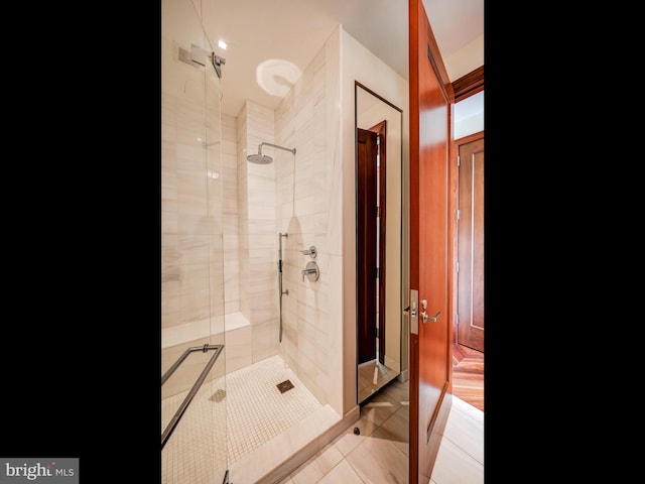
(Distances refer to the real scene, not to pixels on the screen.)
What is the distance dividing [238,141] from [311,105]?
1093mm

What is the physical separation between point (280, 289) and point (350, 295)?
0.93 meters

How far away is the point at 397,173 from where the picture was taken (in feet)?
5.40

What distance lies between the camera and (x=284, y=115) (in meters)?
1.96

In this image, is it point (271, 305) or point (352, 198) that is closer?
point (352, 198)

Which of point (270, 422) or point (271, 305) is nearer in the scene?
point (270, 422)

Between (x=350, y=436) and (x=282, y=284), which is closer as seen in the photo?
(x=350, y=436)

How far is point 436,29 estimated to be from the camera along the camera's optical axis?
1.29 m

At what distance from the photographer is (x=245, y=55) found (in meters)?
1.49

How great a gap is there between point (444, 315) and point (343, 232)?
2.79 ft

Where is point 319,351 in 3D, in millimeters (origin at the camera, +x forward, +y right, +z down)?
(1507, -18, 798)

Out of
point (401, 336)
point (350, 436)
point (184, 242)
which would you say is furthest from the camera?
point (401, 336)

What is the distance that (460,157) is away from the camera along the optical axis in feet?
7.67

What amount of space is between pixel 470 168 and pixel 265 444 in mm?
2964

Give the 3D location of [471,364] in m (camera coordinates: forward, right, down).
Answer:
(2.00, 1.44, 1.19)

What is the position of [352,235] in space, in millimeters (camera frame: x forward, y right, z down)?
(1356, 195, -43)

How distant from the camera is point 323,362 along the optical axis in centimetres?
147

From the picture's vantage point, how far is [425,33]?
905mm

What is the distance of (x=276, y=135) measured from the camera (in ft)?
6.90

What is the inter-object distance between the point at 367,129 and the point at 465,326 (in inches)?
91.8

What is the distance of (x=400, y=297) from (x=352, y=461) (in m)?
1.02

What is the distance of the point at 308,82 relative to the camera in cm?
158

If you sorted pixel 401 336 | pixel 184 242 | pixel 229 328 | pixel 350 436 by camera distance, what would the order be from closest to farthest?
pixel 184 242 < pixel 350 436 < pixel 401 336 < pixel 229 328
